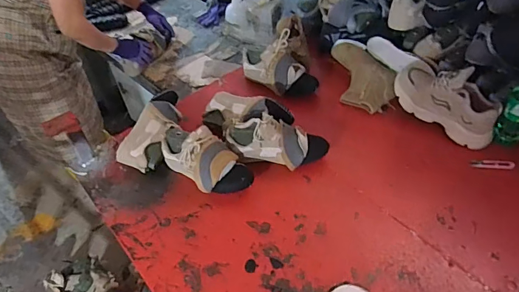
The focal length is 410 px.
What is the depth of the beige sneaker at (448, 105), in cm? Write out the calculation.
Edge pixels: (396, 74), (492, 135)
Real size across the line of sight ≈ 30.1 cm
Apparent size = √((492 - 396)² + (135 - 74)²) = 114 px
Depth = focal length · real size / apparent size = 410 · 30.1 / 114 = 108.3 cm
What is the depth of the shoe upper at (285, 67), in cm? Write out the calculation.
Edge pixels: (281, 32), (313, 92)
Real size across the line of sight ≈ 20.8 cm
Apparent size = √((313 - 281)² + (92 - 32)²) = 68 px
Depth = focal length · real size / apparent size = 410 · 20.8 / 68 = 125.4 cm
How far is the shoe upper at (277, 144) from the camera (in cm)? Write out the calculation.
Edge pixels: (231, 124), (314, 161)
Real size across the line of sight ≈ 23.3 cm
Apparent size = √((314 - 231)² + (161 - 124)²) = 91 px
Depth = focal length · real size / apparent size = 410 · 23.3 / 91 = 105.0 cm
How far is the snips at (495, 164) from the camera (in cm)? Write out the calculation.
Edge pixels: (470, 163), (515, 165)
Real size across the line of sight ≈ 11.1 cm
Apparent size = √((515 - 470)² + (165 - 163)²) = 45 px
Depth = focal length · real size / apparent size = 410 · 11.1 / 45 = 101.1 cm
